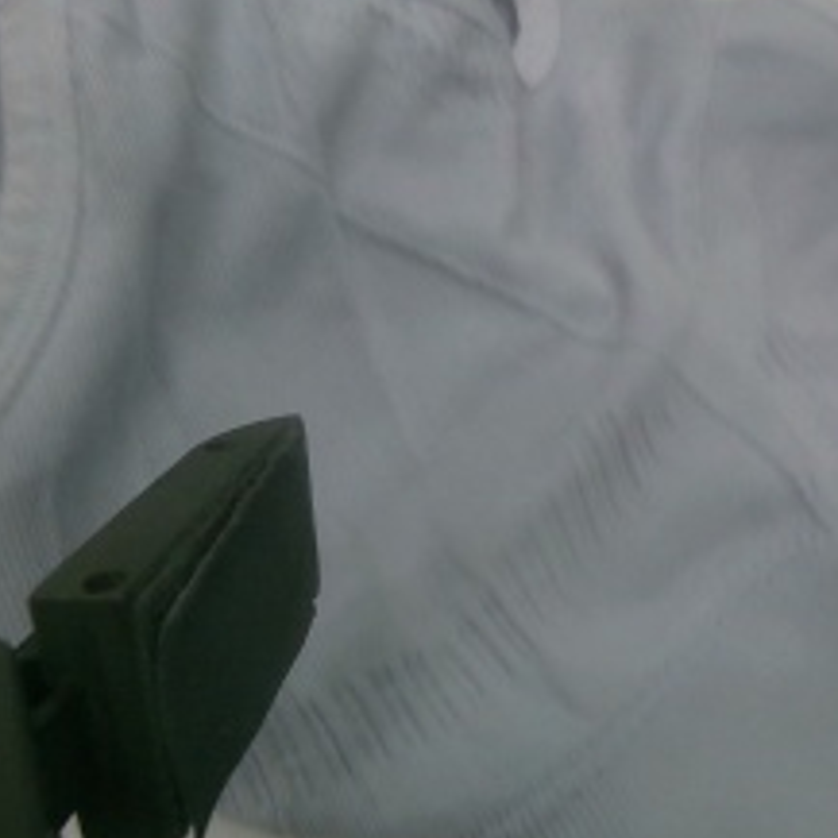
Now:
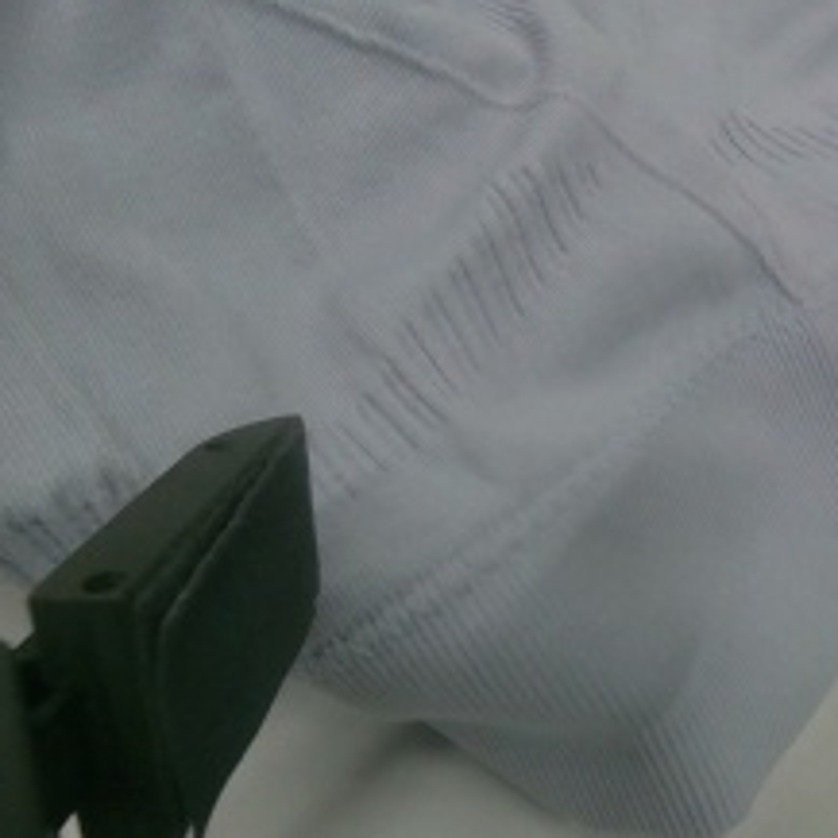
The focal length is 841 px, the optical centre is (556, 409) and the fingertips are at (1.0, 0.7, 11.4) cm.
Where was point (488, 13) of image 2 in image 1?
[577, 245]
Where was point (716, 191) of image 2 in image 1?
[765, 428]
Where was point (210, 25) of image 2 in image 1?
[344, 264]
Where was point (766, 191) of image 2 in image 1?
[805, 418]
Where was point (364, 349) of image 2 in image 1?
[466, 574]
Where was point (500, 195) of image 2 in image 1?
[586, 434]
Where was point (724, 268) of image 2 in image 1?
[768, 500]
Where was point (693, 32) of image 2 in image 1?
[746, 240]
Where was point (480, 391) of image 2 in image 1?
[565, 618]
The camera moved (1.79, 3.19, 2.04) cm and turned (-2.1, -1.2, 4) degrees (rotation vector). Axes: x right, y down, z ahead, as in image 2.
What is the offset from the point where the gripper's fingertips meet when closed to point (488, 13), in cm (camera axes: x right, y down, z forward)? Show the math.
Same point in image 1: (577, 245)
Lens distortion: small
With the camera's turn undone = (577, 245) rotated by (2.1, 1.2, -4) degrees = (582, 211)
Disparity in y = 211 − 13 = 198 px
Pixels from centre = 211 − 409 = -198 px
Depth = (focal length × move down − pixels from centre × move ahead) ÷ disparity = (841 × 3.19 − (-198) × 2.04) ÷ 198 = (2682.79 − (-403.92)) ÷ 198 = 3086.71 ÷ 198 = 15.6 cm
Right of the camera = (x − centre x) × depth ÷ focal length = (488 − 556) × 15.6 ÷ 841 = -1.3 cm
Down from the camera = (y − centre y) × depth ÷ focal length = (13 − 409) × 15.6 ÷ 841 = -7.3 cm
From the fingertips = (right, down, depth) − fingertips = (-1.3, -7.3, 15.6) − (1.0, 0.7, 11.4) = (-2.3, -8.0, 4.2) cm
Would closing now pinch that exact spot? no
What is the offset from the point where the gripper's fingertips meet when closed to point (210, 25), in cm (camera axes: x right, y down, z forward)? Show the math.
Same point in image 1: (344, 264)
Lens distortion: small
With the camera's turn undone = (344, 264) rotated by (2.1, 1.2, -4) degrees = (351, 248)
Disparity in y = 248 − 25 = 223 px
Pixels from centre = 248 − 409 = -161 px
Depth = (focal length × move down − pixels from centre × move ahead) ÷ disparity = (841 × 3.19 − (-161) × 2.04) ÷ 223 = (2682.79 − (-328.44)) ÷ 223 = 3011.23 ÷ 223 = 13.5 cm
Right of the camera = (x − centre x) × depth ÷ focal length = (210 − 556) × 13.5 ÷ 841 = -5.6 cm
Down from the camera = (y − centre y) × depth ÷ focal length = (25 − 409) × 13.5 ÷ 841 = -6.2 cm
From the fingertips = (right, down, depth) − fingertips = (-5.6, -6.2, 13.5) − (1.0, 0.7, 11.4) = (-6.6, -6.9, 2.1) cm
Would closing now pinch that exact spot? no
